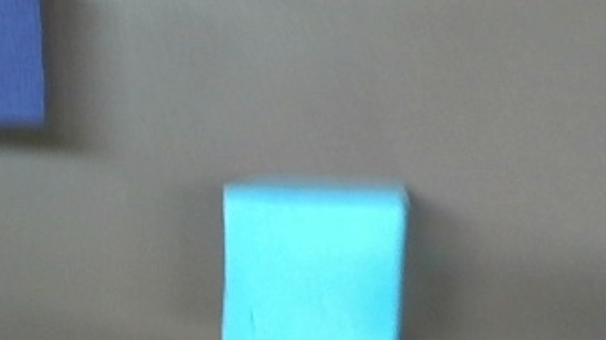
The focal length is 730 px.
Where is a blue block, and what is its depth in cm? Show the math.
Location: (314, 254)
Endpoints: (225, 276), (401, 280)
Size in the image = √((401 - 225)² + (280 - 276)²) = 176 px
Physical size ≈ 6.1 cm
Depth = focal length × physical size / size in the image = 730 × 6.1 / 176 = 25.3 cm
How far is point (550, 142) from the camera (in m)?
0.295
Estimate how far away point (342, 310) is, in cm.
25.4
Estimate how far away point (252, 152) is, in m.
0.304
